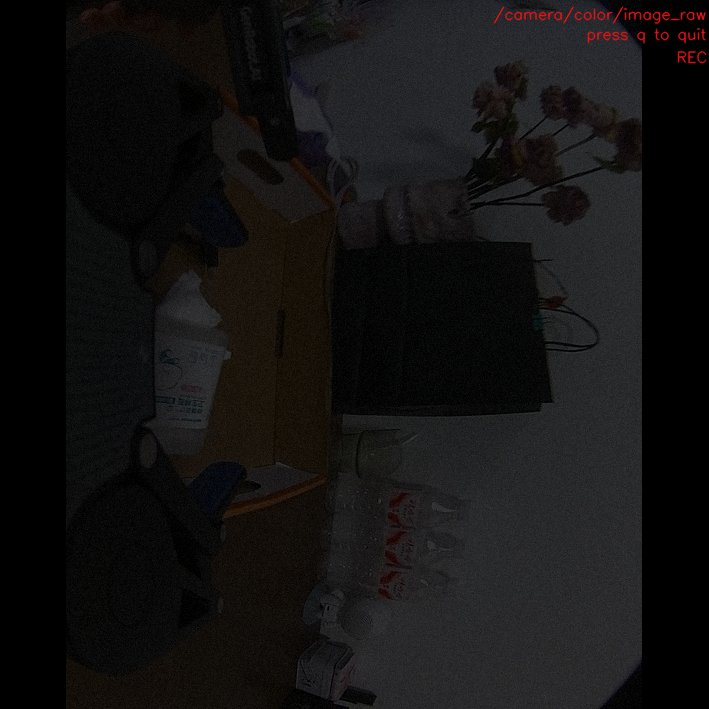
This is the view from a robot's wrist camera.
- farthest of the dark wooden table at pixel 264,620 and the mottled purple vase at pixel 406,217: mottled purple vase
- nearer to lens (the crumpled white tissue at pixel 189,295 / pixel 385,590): crumpled white tissue at pixel 189,295
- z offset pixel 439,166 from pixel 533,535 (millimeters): 267
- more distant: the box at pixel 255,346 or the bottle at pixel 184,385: box
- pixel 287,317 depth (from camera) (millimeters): 393
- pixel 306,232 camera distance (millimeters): 401
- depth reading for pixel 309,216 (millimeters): 403
